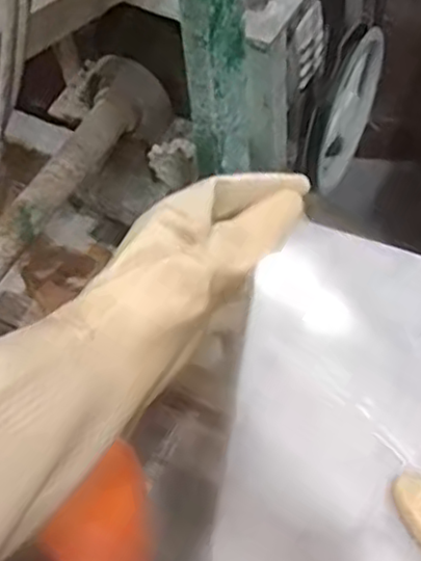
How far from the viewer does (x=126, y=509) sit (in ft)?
2.095

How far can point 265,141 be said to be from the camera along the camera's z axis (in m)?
0.792

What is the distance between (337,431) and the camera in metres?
0.310

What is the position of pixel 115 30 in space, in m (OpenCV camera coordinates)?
(-0.113, -0.302, 0.882)

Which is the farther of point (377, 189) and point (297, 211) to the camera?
point (377, 189)

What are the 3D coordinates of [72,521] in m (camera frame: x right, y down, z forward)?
(-0.124, 0.218, 0.629)

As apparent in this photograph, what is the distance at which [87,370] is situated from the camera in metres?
0.314

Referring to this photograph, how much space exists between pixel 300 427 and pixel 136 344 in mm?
85

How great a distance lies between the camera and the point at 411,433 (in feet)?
1.040

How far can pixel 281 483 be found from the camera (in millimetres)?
291

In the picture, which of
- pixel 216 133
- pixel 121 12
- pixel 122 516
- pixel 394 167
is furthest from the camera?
pixel 394 167

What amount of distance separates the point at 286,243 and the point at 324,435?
0.341 feet

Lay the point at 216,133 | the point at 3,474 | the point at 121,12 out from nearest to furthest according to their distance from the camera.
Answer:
the point at 3,474
the point at 216,133
the point at 121,12

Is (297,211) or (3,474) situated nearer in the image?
(3,474)

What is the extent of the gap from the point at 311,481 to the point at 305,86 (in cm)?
64.5

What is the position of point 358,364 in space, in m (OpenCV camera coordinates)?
(0.071, 0.040, 0.328)

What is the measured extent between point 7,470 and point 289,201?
18.3cm

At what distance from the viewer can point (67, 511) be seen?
2.065 feet

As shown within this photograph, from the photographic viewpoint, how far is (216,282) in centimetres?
34.3

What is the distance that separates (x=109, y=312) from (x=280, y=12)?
1.628ft

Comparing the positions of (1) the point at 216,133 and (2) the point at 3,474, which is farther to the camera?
(1) the point at 216,133

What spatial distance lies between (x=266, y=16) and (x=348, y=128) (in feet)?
0.808

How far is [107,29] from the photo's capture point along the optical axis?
2.884ft
